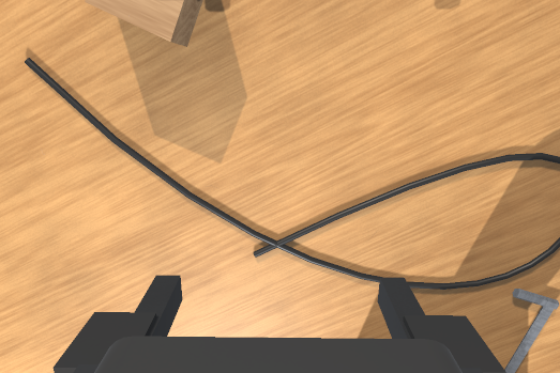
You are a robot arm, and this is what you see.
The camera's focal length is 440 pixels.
Operator: Gripper needs to face the cube at x=152, y=3. What's the shift across and up/down in cm? Leave out the unit. Positive means right and up.
Robot: [-4.7, +10.0]
Operator: What's the left-right separation from the fingertips to the hex key at x=531, y=330 in cm? Leave out the unit. Use signs: + is right.
Robot: +14.1
Operator: What is the full left/right, up/down, forward/back move of the jaws toward the spot at x=268, y=1 in cm? Leave out the unit. Count right and up and forward as positive.
Robot: [-0.6, +10.4, +6.8]
Operator: How far ahead of the fingertips is the cube at x=152, y=3, measured along the gripper's pointing direction in cm? Leave out the unit.
Robot: 3.4
Operator: Tell me how much farther the gripper must advance to line up with the hex key at x=531, y=330. In cm, please. Leave out the unit.
Robot: 6.2
